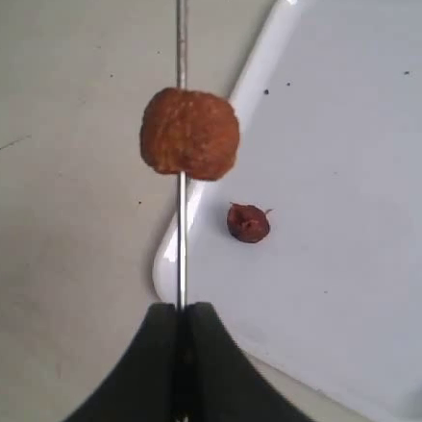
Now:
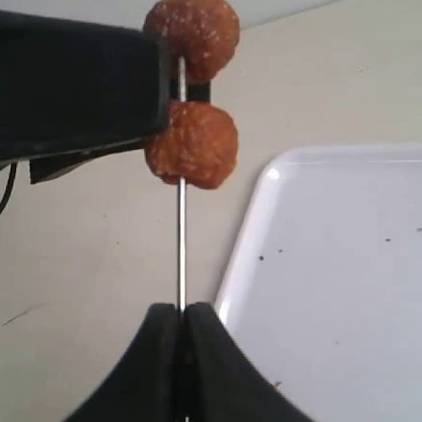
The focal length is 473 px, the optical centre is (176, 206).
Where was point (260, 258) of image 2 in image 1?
[266, 92]
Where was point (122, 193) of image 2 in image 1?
[118, 23]
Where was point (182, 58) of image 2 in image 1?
out of view
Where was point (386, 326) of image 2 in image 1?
[390, 158]
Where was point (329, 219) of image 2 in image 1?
[346, 50]
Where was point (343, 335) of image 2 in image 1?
[343, 166]
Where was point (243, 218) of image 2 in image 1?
[251, 50]
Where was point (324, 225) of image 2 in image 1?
[340, 57]
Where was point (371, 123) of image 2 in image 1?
out of view
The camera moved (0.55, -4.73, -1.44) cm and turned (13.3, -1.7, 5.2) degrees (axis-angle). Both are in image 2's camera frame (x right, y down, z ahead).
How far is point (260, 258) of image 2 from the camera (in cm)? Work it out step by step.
In image 1: (266, 92)
Lens distortion: small
With the camera's turn undone = (266, 92) rotated by (-13.3, 1.7, -5.2) degrees = (272, 195)
Disparity in y = 195 − 258 = -63 px
Pixels from centre = 195 − 206 = -11 px
Depth = (focal length × move down − pixels from centre × move ahead) / disparity = (473 × (-4.73) − (-11) × (-1.44)) / (-63) = (-2237.29 − 15.84) / (-63) = -2253.13 / (-63) = 35.8 cm
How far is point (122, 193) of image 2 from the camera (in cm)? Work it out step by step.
In image 1: (118, 23)
Lens distortion: small
With the camera's turn undone = (118, 23) rotated by (-13.3, 1.7, -5.2) degrees = (125, 146)
Disparity in y = 146 − 193 = -47 px
Pixels from centre = 146 − 206 = -60 px
Depth = (focal length × move down − pixels from centre × move ahead) / disparity = (473 × (-4.73) − (-60) × (-1.44)) / (-47) = (-2237.29 − 86.4) / (-47) = -2323.69 / (-47) = 49.4 cm
